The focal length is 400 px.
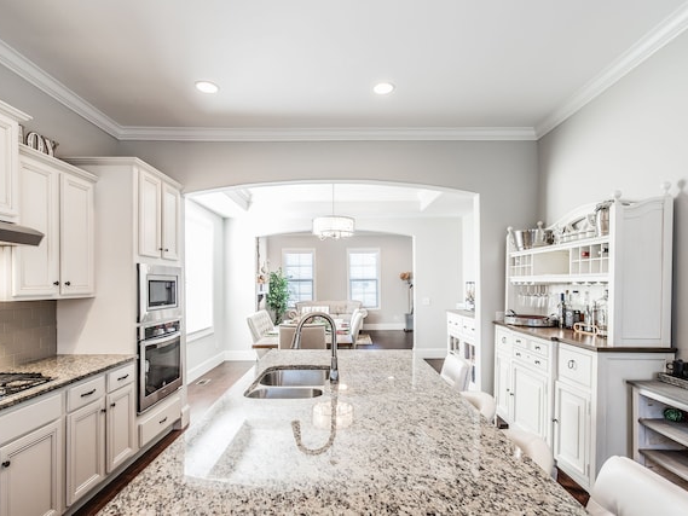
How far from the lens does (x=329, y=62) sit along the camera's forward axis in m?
2.64

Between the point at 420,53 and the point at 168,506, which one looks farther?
the point at 420,53

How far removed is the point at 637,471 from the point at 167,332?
3.22 m

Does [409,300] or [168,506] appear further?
[409,300]

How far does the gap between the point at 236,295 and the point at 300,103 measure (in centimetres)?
432

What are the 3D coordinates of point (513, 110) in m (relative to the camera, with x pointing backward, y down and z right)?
(-3.50, -1.27, 1.46)

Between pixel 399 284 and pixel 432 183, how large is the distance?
23.3ft

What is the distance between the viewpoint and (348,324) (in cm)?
608

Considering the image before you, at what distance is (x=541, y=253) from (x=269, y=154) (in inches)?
103

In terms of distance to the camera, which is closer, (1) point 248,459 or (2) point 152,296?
(1) point 248,459

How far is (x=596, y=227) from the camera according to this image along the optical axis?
274 cm

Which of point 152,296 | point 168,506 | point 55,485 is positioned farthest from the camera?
point 152,296

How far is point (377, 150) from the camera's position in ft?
12.8

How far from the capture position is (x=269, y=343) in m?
4.48

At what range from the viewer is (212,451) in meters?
1.15

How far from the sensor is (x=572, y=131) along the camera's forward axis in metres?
3.43

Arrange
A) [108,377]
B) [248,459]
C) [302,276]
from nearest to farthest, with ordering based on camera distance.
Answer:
1. [248,459]
2. [108,377]
3. [302,276]

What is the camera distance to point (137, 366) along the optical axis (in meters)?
2.90

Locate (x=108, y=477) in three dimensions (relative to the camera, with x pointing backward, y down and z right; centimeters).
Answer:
(-264, 148, -159)

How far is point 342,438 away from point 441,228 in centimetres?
617

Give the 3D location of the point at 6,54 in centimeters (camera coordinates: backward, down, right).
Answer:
(-239, -125, -208)

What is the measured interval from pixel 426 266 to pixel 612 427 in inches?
186

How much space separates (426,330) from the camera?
7.02 metres
